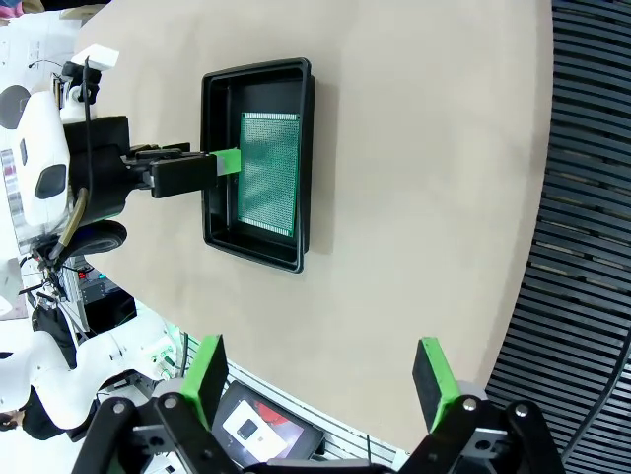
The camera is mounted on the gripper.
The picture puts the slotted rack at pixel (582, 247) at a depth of 183mm.
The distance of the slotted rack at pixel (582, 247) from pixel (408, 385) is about 203mm.
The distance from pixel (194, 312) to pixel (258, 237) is 203mm.
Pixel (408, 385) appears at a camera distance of 312mm.
